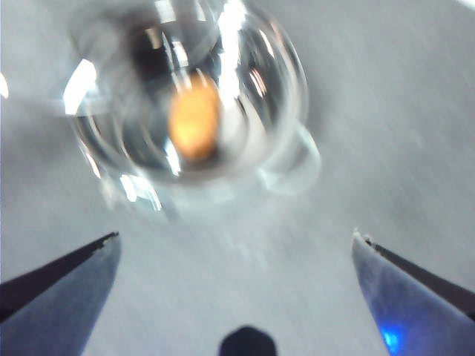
In this image, is the potato narrower than 8 centimetres? yes
how long the potato in real life
In centimetres, please. Tell me briefly. 11.4 centimetres, roughly.
Compute the depth of the pot in camera coordinates. In centimetres, please. Tell me briefly. Its depth is about 43.3 centimetres.
